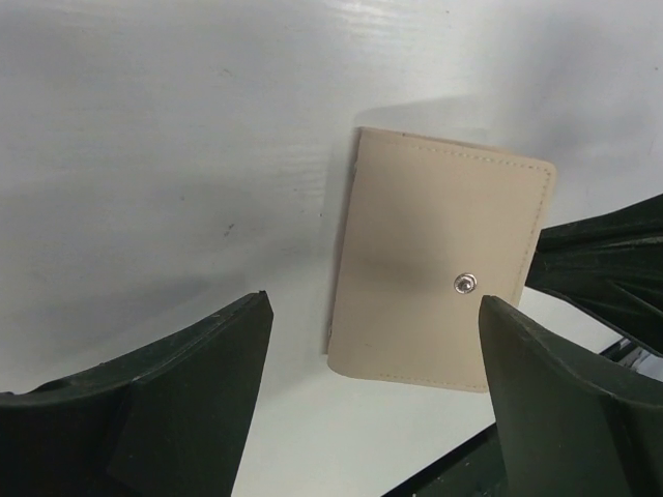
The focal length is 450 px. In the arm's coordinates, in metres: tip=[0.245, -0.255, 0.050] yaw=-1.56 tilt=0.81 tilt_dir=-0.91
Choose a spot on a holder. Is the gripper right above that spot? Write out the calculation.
Holder: at (440, 259)
Going straight down, the gripper lands at: (307, 258)
Offset right in the image ≈ 0.041 m
Offset up in the image ≈ 0.000 m
Image right, in the arm's axes = (cos(yaw), sin(yaw)) = (cos(-1.56), sin(-1.56)) = (0.011, -1.000)
Image up, in the arm's axes = (-sin(yaw), cos(yaw)) = (1.000, 0.011)
Move = offset right × image right + offset up × image up = 0.041 × (0.011, -1.000) + 0.000 × (1.000, 0.011) = (0.000, -0.041) m
New position = tip + move = (0.245, -0.255) + (0.000, -0.041) = (0.245, -0.296) m
Distance to move = √(0.000² + (-0.041)²) = 0.041 m
Lined up (within 0.02 m)? 0.041 ≥ 0.02, so no
